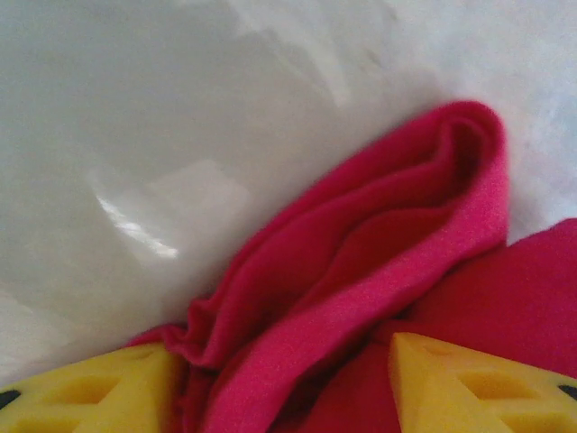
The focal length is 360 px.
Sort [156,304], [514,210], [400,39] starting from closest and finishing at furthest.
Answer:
[400,39] < [156,304] < [514,210]

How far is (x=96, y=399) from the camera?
7.0cm

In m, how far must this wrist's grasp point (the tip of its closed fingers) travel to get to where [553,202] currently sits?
0.095

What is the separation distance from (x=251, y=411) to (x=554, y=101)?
97 millimetres

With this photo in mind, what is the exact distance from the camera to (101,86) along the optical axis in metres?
0.045

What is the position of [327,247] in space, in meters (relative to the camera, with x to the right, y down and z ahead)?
(0.009, 0.006, 0.072)

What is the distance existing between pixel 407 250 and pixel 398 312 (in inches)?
1.05

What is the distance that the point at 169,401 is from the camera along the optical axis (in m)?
0.082

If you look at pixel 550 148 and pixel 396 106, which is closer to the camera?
pixel 396 106

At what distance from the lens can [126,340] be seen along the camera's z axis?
81 millimetres

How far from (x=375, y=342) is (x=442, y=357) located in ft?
0.067

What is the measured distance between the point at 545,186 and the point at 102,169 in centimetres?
11.5

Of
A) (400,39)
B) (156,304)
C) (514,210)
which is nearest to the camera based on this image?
(400,39)

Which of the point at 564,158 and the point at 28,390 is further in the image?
the point at 564,158

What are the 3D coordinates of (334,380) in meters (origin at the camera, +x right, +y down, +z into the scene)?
(0.013, 0.041, 0.088)

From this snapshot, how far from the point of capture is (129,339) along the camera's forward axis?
81 millimetres

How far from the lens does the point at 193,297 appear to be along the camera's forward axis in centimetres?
8.0

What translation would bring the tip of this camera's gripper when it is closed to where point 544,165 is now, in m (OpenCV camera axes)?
(0.070, -0.049, 0.002)

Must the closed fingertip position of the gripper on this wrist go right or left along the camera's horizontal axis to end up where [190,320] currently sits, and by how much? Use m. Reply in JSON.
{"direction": "left", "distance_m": 0.021}

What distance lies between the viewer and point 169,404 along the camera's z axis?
8.1cm

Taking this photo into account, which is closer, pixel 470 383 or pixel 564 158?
pixel 470 383

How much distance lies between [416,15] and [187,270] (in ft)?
0.201

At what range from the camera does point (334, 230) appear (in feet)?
0.233

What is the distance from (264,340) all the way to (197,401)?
0.024 m

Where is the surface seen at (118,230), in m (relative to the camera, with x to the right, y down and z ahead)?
(-0.029, 0.002, 0.061)

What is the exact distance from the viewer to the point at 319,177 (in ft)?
0.226
